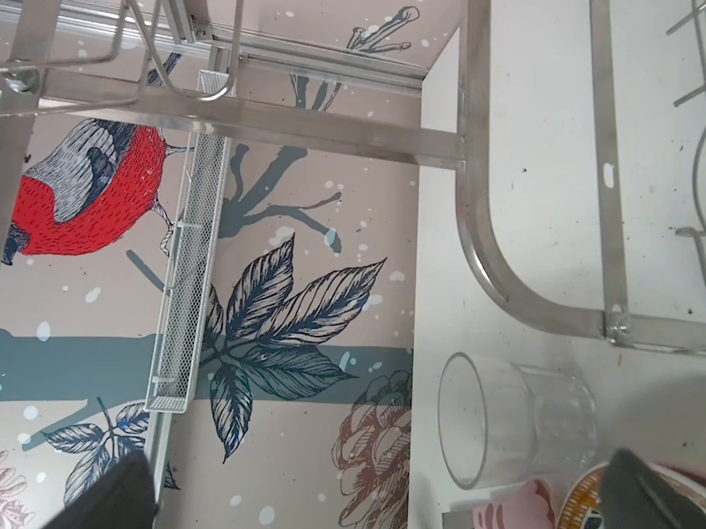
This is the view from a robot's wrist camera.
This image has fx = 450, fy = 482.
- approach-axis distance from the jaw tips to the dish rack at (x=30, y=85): 0.10 m
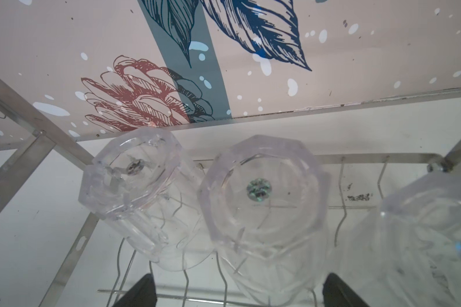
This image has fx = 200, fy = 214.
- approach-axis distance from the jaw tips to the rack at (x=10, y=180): 0.06 m
